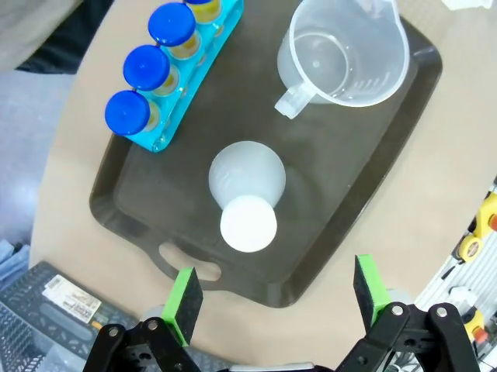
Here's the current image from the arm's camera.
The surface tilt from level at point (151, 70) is 7°.
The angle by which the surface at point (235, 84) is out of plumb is 89°.
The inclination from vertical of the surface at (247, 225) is 83°.
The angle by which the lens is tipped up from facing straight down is 16°.
